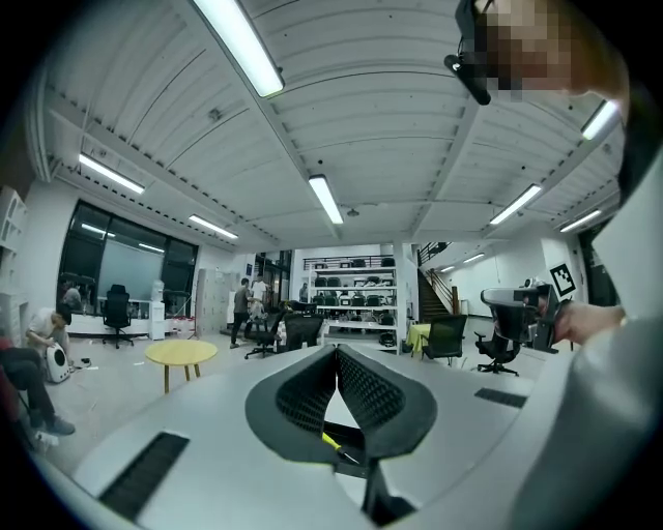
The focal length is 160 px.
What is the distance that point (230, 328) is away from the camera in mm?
4090

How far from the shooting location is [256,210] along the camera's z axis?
9.697ft

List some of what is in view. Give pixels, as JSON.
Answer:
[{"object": "screwdriver", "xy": [329, 441]}]

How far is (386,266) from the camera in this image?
136.40 inches

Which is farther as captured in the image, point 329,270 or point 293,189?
point 329,270

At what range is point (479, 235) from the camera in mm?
3363

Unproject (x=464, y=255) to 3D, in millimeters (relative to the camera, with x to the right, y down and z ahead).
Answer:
(4794, -442, 4782)

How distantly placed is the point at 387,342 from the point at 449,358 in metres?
1.243

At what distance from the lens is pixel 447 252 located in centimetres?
520.4

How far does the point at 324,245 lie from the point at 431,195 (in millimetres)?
2897

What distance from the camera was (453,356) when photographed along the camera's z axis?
1.613 metres

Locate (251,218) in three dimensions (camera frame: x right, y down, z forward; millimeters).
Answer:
(-1908, -1114, 3282)

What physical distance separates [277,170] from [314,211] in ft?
4.008

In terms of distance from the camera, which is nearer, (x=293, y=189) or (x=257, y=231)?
(x=293, y=189)

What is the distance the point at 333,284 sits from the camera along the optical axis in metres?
3.629

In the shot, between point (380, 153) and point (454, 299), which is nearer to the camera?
point (380, 153)

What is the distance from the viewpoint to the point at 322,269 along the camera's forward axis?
375.0cm

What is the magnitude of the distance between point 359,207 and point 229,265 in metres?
4.591
